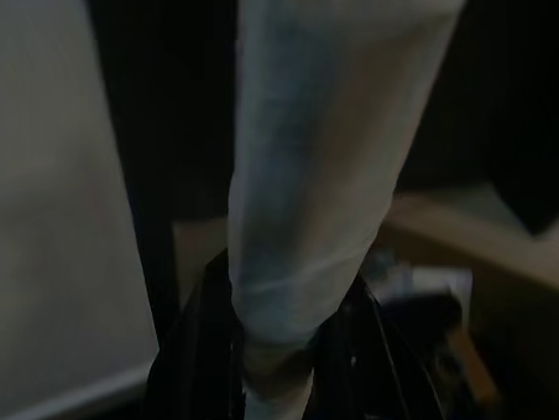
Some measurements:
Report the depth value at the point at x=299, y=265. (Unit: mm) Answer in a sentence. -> In camera coordinates, the point at x=299, y=265 has a depth of 68 mm.
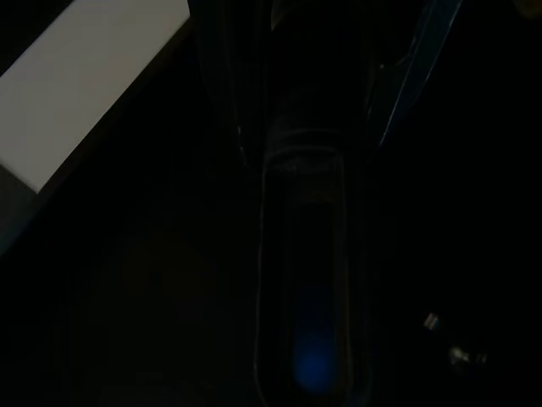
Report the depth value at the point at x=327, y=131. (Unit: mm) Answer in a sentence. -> In camera coordinates, the point at x=327, y=131 has a depth of 69 mm.
